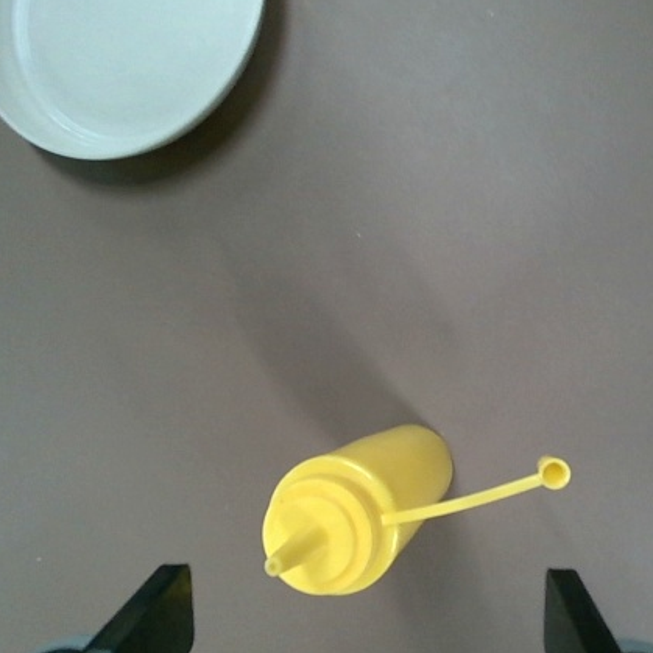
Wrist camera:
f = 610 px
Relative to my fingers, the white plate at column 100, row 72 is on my left.
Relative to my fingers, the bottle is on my left.
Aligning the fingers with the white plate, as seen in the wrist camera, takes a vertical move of 21 cm up.
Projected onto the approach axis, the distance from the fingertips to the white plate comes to 24 cm.
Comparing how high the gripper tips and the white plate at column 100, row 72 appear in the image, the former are lower.
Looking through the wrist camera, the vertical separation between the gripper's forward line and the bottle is 1 cm up.
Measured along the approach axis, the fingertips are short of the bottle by 3 cm.
